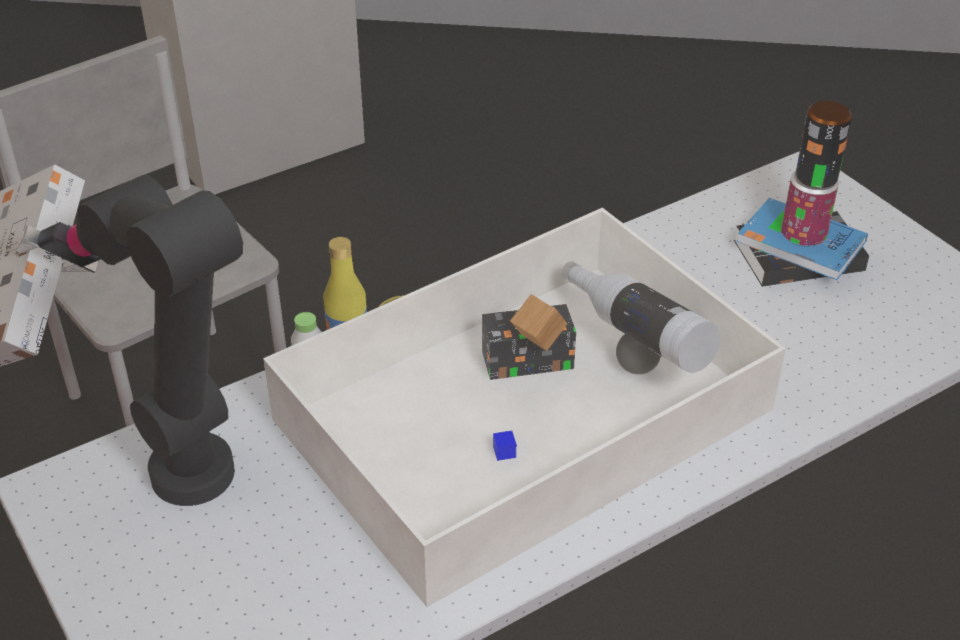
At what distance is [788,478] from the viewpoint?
10.009 ft

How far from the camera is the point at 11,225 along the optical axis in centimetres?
190.6

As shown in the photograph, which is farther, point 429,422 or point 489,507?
point 429,422

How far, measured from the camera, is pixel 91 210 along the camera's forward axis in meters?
1.664

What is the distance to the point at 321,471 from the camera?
179.3 cm

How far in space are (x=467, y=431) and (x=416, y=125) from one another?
2.428m

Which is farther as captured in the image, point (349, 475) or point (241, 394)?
point (241, 394)

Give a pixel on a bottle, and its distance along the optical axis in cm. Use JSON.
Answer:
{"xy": [649, 317], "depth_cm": 183.8}

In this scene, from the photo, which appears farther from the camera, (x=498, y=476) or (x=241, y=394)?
(x=241, y=394)

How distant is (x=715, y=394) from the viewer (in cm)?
178.3

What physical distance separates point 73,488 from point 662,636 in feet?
4.531

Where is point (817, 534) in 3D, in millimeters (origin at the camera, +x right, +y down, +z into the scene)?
(748, 475, 2926)

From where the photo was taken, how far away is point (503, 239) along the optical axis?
3726 mm

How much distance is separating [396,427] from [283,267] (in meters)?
1.829

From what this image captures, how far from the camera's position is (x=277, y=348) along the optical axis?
304.9cm

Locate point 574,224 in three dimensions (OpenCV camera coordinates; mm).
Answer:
(146, -148, 2045)

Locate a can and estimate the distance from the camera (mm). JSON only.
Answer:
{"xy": [808, 213], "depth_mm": 2067}

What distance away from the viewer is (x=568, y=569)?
1691 millimetres

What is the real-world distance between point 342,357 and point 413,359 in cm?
13.0
